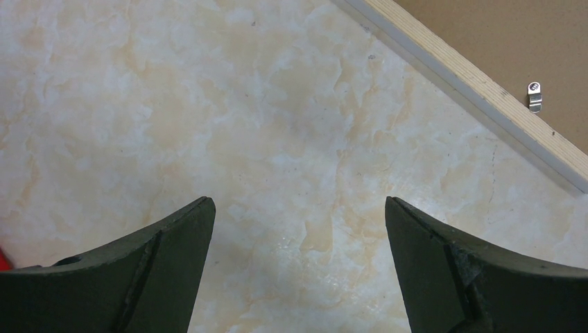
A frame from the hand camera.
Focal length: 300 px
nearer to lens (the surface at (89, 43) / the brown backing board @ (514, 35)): brown backing board @ (514, 35)
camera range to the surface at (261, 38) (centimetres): 26.8
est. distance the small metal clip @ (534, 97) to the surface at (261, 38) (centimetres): 23.0
